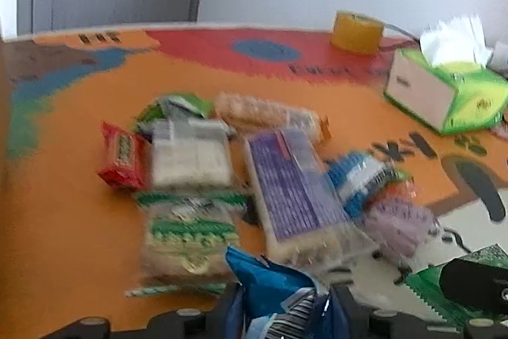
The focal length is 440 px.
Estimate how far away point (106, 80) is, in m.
0.388
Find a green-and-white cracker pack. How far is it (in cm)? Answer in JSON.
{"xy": [186, 232], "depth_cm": 21.2}
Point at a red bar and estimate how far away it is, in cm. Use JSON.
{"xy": [123, 164], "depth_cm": 25.0}
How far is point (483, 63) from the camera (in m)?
0.473
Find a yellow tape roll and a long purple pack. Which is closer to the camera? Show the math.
Yellow tape roll: at (356, 31), depth ≈ 61.8 cm
Long purple pack: at (293, 191), depth ≈ 24.6 cm
Comparison: 24.6 < 61.8
Closer to the camera: long purple pack
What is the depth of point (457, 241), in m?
0.288
